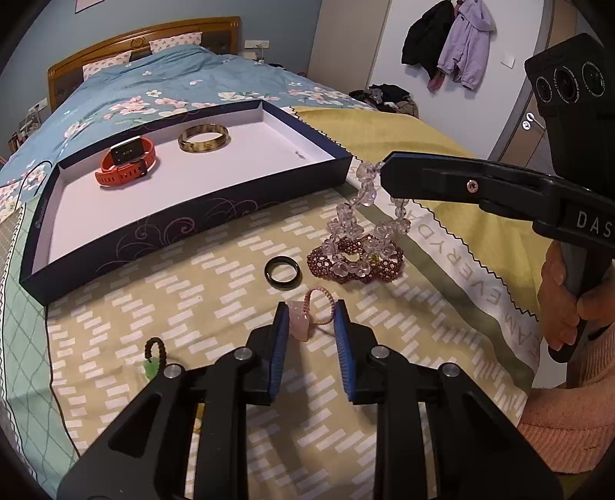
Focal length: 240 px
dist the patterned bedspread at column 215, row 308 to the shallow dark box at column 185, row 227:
60 mm.
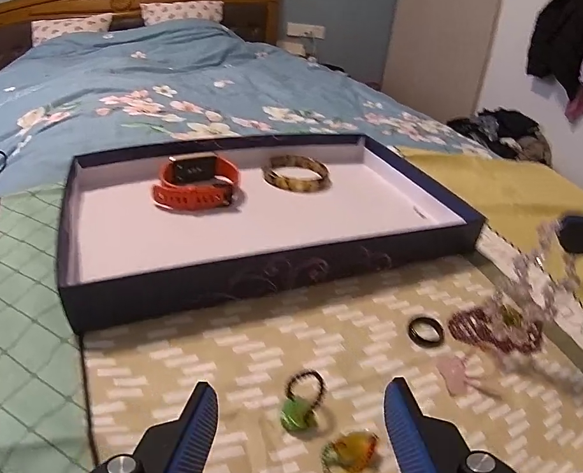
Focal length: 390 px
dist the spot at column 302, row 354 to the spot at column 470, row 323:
111 mm.
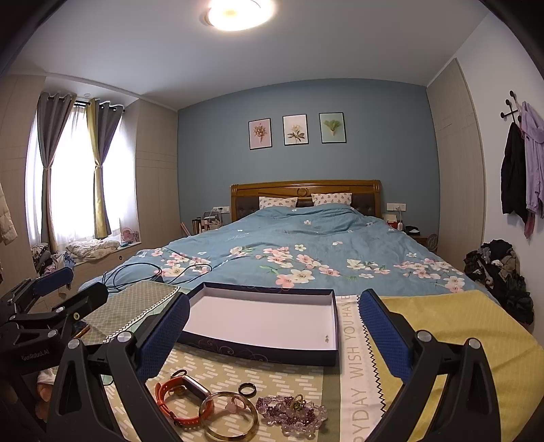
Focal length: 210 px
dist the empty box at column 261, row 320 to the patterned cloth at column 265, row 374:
136 mm.
